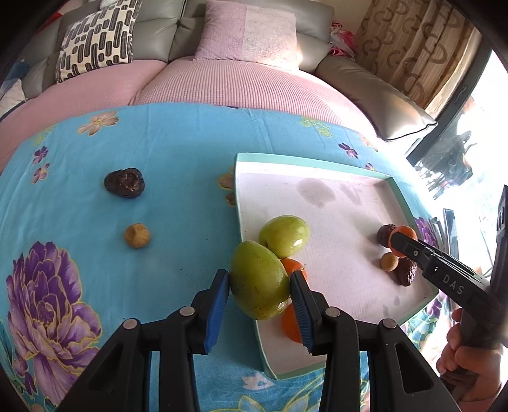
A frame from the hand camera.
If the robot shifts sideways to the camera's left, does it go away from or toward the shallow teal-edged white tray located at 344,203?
away from
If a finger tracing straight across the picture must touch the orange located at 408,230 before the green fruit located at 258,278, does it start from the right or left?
right
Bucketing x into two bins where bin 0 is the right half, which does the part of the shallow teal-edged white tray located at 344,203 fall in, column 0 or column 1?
column 0
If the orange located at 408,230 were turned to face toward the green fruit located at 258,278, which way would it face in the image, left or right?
left
